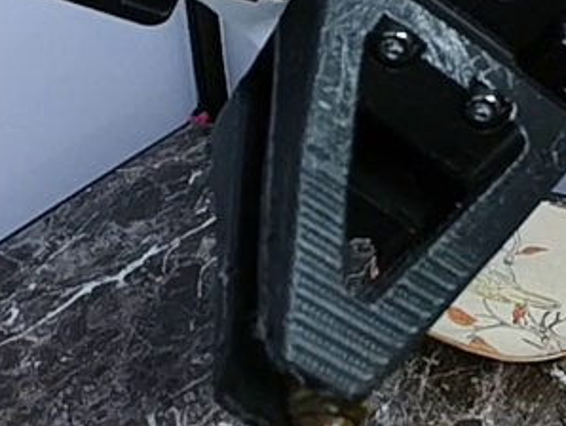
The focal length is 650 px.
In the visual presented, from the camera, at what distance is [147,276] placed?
550 mm

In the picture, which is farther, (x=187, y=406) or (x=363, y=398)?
(x=187, y=406)

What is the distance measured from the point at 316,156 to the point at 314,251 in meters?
0.015

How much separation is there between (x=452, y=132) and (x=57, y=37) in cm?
61.5

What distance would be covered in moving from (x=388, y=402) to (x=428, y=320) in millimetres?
335

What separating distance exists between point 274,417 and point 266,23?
0.333 ft

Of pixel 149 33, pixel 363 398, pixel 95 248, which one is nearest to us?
pixel 363 398

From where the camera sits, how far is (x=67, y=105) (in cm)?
68.1

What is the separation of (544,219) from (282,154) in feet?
1.573

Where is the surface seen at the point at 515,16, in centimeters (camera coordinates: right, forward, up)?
(4.8, 12.3, 3.9)

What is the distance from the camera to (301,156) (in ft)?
0.330

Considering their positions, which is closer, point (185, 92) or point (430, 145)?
point (430, 145)

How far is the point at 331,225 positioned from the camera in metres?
0.098

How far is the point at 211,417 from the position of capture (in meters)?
0.416

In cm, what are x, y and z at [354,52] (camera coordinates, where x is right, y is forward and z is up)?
(1.2, 10.9, 2.7)

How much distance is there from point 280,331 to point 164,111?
2.474 feet

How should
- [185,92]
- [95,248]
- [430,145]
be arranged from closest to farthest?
[430,145], [95,248], [185,92]

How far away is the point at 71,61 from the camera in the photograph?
0.672 meters

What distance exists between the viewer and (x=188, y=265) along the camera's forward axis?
22.02 inches

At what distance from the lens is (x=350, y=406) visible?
0.094 metres

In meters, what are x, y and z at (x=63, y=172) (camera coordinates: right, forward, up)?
(-0.245, 0.701, 0.041)

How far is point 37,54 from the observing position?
63.0 cm
